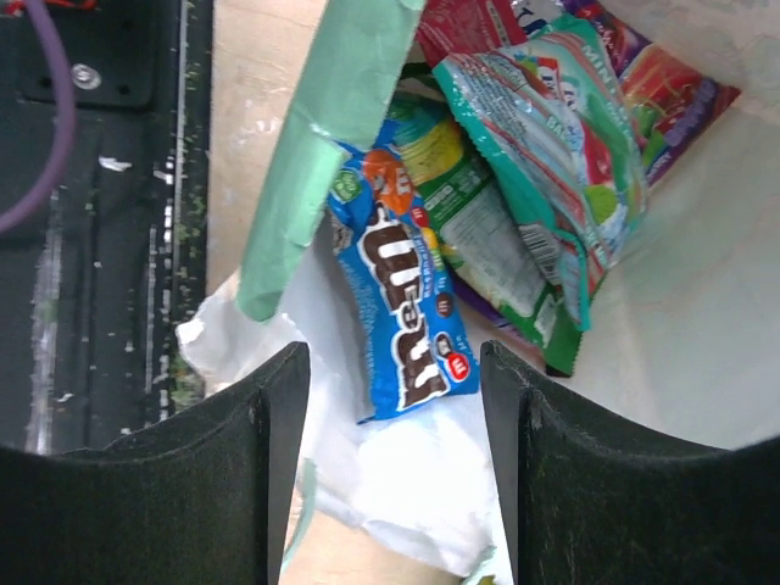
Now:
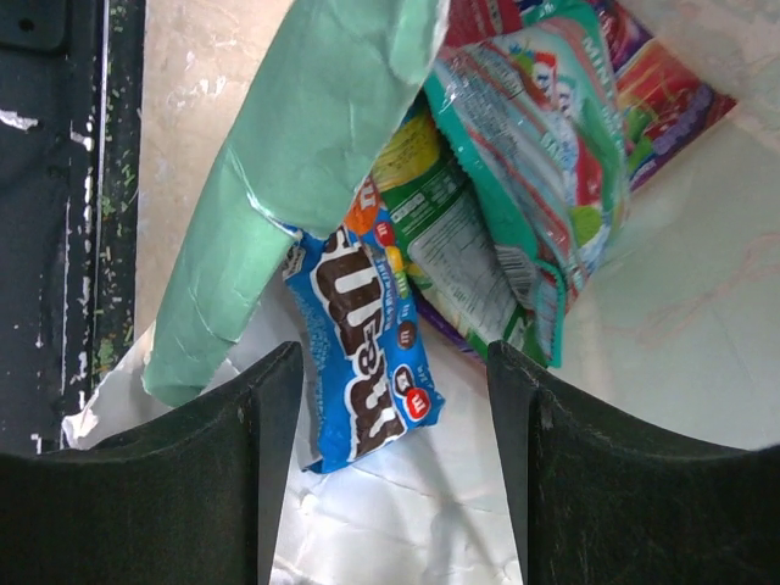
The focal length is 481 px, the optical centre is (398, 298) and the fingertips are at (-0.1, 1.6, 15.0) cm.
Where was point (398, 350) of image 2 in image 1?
[437, 317]
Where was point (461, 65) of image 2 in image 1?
[471, 67]
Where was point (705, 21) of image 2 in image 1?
[694, 20]
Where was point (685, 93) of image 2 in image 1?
[689, 88]
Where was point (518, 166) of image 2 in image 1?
[529, 147]
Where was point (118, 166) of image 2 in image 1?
[191, 198]
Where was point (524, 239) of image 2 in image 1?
[543, 213]
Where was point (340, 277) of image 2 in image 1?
[383, 244]
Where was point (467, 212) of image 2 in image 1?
[492, 202]
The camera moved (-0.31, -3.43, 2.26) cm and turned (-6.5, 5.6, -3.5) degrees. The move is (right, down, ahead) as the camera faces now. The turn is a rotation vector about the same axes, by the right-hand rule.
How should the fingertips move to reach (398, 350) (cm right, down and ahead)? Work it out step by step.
Match in image 1: (437, 317)
Lens distortion: small
Without the rotation = (437, 317) rotated by (6.5, -5.6, 3.5) degrees = (390, 263)
Disparity in y = 263 − 350 = -87 px
Pixels from centre = 263 − 298 = -35 px
Depth = (focal length × move down − pixels from centre × move ahead) / disparity = (481 × (-3.43) − (-35) × 2.26) / (-87) = (-1649.83 − (-79.1)) / (-87) = -1570.73 / (-87) = 18.1 cm
Right of the camera = (x − centre x) × depth / focal length = (398 − 398) × 18.1 / 481 = 0.0 cm
Down from the camera = (y − centre y) × depth / focal length = (350 − 298) × 18.1 / 481 = 2.0 cm
From the fingertips = (right, down, depth) − fingertips = (0.0, 2.0, 18.1) − (-0.1, 1.6, 15.0) = (0.1, 0.4, 3.1) cm
Between the fingers? no
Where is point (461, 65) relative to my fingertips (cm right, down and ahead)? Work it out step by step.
Match in image 1: (471, 67)
Lens distortion: small
Without the rotation = (471, 67) rotated by (6.5, -5.6, 3.5) degrees = (443, 3)
Disparity in y = 3 − 65 = -62 px
Pixels from centre = 3 − 298 = -295 px
Depth = (focal length × move down − pixels from centre × move ahead) / disparity = (481 × (-3.43) − (-295) × 2.26) / (-62) = (-1649.83 − (-666.7)) / (-62) = -983.13 / (-62) = 15.9 cm
Right of the camera = (x − centre x) × depth / focal length = (461 − 398) × 15.9 / 481 = 2.1 cm
Down from the camera = (y − centre y) × depth / focal length = (65 − 298) × 15.9 / 481 = -7.7 cm
From the fingertips = (right, down, depth) − fingertips = (2.1, -7.7, 15.9) − (-0.1, 1.6, 15.0) = (2.2, -9.3, 0.9) cm
Between the fingers? no
